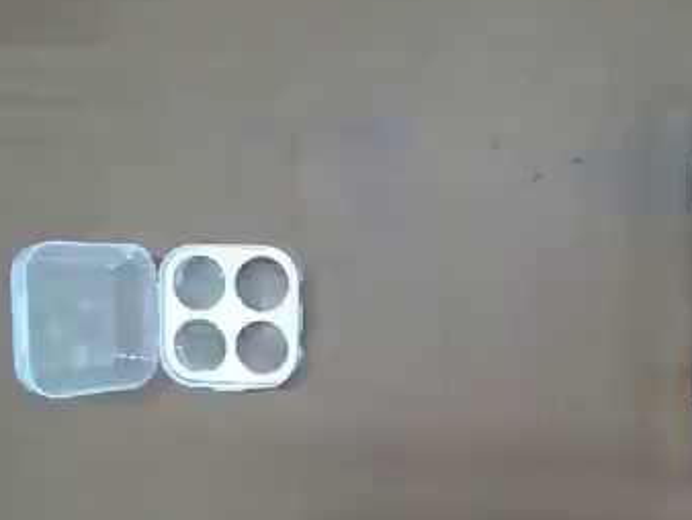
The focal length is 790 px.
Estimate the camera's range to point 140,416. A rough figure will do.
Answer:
0.62 m
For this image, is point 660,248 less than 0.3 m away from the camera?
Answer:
No
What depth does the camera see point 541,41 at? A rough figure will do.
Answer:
0.59 m
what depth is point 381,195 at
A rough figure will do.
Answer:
0.60 m
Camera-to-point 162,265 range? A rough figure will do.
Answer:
0.59 m
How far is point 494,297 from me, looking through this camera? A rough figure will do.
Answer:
0.59 m
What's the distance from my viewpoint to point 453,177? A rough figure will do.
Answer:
0.60 m
